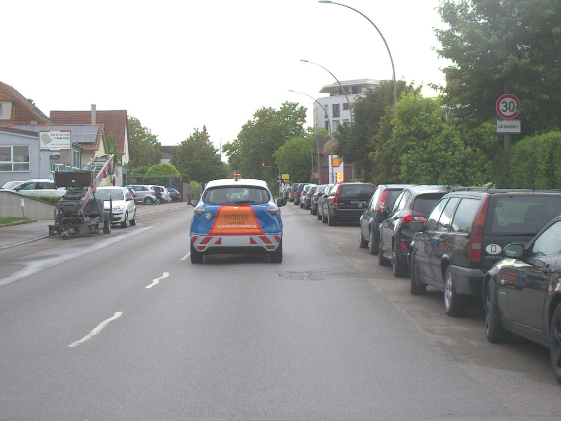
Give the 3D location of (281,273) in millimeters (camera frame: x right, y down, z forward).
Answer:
(13, 982, 18765)

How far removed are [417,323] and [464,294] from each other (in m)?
1.14

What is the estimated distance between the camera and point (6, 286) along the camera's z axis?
1783cm

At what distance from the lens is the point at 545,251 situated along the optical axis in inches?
397

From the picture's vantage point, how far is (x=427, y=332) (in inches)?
456

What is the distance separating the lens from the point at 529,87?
2871 centimetres

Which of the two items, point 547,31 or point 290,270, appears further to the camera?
point 547,31

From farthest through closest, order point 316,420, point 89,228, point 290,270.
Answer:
point 89,228
point 290,270
point 316,420

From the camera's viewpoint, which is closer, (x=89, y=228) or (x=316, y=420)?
(x=316, y=420)

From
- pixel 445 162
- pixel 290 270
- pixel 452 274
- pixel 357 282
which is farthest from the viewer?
pixel 445 162

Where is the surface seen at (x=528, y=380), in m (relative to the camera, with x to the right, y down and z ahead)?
(1.84, 1.24, 8.90)

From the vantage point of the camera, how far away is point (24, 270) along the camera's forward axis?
20778 millimetres

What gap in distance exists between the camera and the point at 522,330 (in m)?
10.8

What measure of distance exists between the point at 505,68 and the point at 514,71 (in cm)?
55

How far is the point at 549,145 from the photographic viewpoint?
2429 cm

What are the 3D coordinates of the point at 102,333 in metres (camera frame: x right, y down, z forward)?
(-1.75, 1.20, 11.79)

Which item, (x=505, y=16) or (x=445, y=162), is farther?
(x=445, y=162)

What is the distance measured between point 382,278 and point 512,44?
11910 mm

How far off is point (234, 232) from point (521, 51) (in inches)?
386

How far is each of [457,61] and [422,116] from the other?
15.4 meters

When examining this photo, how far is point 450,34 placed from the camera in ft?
94.6

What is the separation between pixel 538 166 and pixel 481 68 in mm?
3708

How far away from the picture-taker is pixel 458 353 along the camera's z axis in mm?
10267
